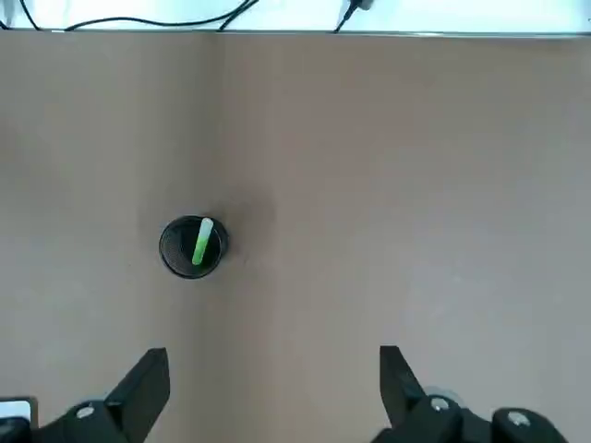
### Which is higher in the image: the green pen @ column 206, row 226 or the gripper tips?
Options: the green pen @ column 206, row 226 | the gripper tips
the green pen @ column 206, row 226

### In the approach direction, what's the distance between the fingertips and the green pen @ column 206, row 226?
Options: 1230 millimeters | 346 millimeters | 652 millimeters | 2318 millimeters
346 millimeters

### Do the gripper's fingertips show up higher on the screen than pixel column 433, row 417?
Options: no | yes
yes

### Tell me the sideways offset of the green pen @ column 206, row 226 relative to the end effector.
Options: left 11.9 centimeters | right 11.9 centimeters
left 11.9 centimeters

